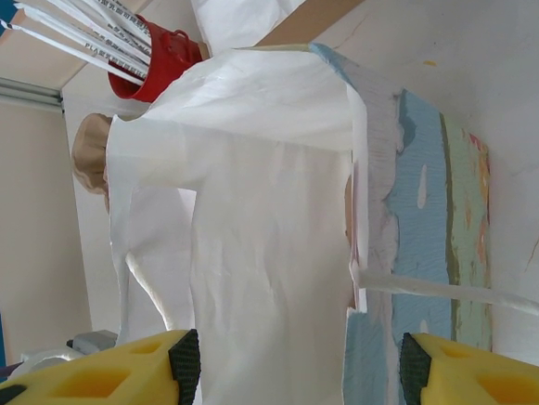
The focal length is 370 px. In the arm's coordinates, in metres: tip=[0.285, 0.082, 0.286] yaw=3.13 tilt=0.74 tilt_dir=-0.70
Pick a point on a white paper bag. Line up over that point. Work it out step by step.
White paper bag: pixel (229, 175)
Where the gripper would land: (480, 250)
Error right in the picture ≈ -0.112 m
Error up in the picture ≈ 0.056 m
Picture right, in the arm's axes = (cos(yaw), sin(yaw)) = (cos(3.13), sin(3.13)) = (-1.000, 0.012)
Picture up, in the arm's axes = (-sin(yaw), cos(yaw)) = (-0.012, -1.000)
Move = error right × picture right + error up × picture up = -0.112 × (-1.000, 0.012) + 0.056 × (-0.012, -1.000) = (0.111, -0.057) m
Goal = tip + move = (0.285, 0.082) + (0.111, -0.057) = (0.396, 0.025) m
Length of the move = √(0.111² + (-0.057)²) = 0.125 m
Lined up before the move (within 0.02 m)? 0.125 ≥ 0.02, so no
